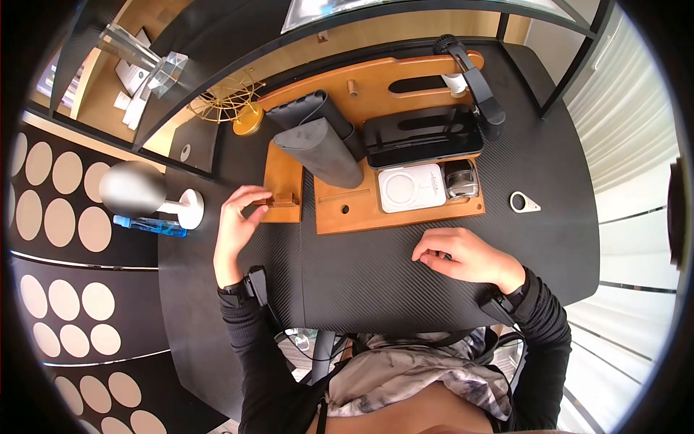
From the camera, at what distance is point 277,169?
16.06 inches

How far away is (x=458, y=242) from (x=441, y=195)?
8.4cm

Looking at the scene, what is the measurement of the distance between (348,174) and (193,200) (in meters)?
0.429

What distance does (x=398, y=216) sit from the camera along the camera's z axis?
0.325m

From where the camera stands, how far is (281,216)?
1.293 feet

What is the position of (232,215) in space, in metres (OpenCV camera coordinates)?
(-0.182, 0.001, 0.311)

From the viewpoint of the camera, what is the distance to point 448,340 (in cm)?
37.1

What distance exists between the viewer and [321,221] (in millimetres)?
360

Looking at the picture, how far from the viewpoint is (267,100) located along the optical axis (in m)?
0.217

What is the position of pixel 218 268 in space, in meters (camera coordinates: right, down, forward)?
(-0.214, 0.088, 0.307)

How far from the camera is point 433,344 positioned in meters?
0.369

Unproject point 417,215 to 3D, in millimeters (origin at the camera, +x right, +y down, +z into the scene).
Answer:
(99, 1, 317)

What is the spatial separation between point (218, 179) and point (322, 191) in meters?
0.320

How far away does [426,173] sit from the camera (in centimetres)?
31.1

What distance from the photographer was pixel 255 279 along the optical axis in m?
0.337

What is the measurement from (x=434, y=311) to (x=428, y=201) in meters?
0.214

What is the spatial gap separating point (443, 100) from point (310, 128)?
0.182m

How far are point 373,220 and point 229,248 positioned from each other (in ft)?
0.755
